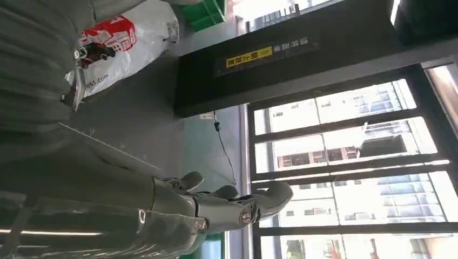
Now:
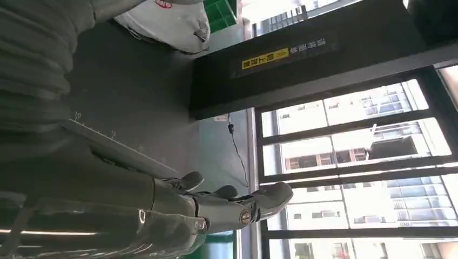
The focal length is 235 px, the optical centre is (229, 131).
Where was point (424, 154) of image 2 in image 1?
[413, 152]
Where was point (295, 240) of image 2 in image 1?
[286, 237]
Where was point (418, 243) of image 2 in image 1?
[407, 238]
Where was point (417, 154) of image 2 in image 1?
[406, 152]
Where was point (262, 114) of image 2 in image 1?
[255, 112]
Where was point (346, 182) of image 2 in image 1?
[337, 180]
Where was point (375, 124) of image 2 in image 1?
[366, 123]
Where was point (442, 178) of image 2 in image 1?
[429, 176]
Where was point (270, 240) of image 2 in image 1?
[262, 237]
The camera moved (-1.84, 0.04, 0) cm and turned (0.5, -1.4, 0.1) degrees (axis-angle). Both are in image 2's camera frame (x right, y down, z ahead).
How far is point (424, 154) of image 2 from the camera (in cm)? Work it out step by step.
Same point in image 1: (413, 152)
Lens distortion: small
Without the rotation = (413, 152) rotated by (-0.5, 1.4, -0.1) degrees = (423, 154)
Disparity in x = 423 - 424 = -1 px, too small to triangulate
Depth by eye ≈ 246.7 cm
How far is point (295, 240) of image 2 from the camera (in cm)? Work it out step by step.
Same point in image 1: (286, 237)
Lens distortion: small
Without the rotation = (286, 237) rotated by (-0.5, 1.4, -0.1) degrees = (293, 240)
Disparity in x = 293 - 295 = -2 px, too small to triangulate
Depth by eye ≈ 277.1 cm
